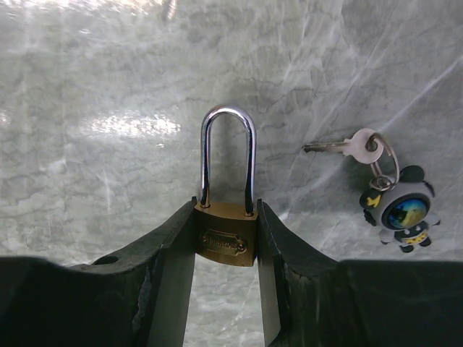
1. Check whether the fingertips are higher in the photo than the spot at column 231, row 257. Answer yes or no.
Yes
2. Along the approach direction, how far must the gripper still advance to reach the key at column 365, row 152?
Around 0.8 centimetres
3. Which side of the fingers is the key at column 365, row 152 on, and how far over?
Right by 6.4 centimetres
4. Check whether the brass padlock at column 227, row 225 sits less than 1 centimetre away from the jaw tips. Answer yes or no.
No
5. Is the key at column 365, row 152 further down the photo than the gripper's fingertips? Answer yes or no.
No
